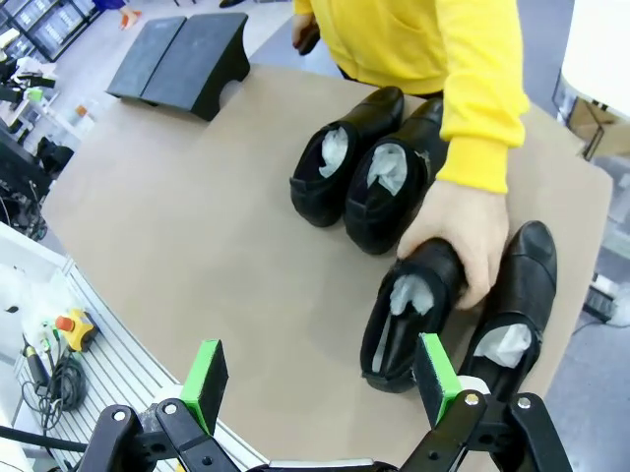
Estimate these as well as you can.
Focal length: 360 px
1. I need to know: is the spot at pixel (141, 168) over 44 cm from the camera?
Yes.
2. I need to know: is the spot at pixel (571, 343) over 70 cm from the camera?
Yes.
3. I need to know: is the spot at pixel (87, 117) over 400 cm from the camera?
No.
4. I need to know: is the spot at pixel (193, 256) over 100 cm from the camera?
No.
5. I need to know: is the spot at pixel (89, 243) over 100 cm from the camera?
No.
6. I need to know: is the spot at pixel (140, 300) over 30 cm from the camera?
Yes.
